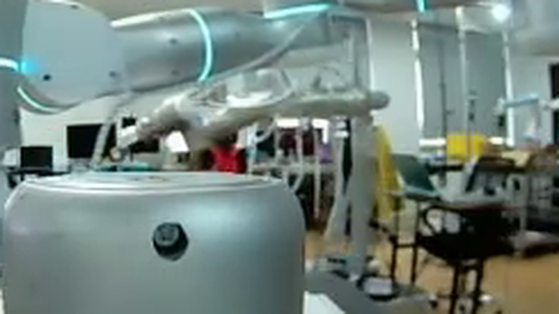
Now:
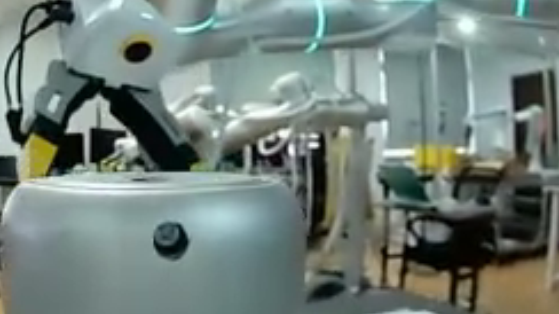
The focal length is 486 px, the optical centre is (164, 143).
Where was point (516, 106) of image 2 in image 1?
[553, 94]
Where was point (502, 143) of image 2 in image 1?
[534, 132]
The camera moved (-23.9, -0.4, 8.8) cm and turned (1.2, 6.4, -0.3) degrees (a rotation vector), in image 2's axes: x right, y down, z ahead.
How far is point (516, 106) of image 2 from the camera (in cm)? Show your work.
Match in image 1: (553, 94)
Lens distortion: too large to triangulate
Estimated depth ≈ 459.7 cm
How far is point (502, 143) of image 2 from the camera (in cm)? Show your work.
Match in image 1: (534, 132)
Lens distortion: too large to triangulate
Estimated depth ≈ 427.6 cm
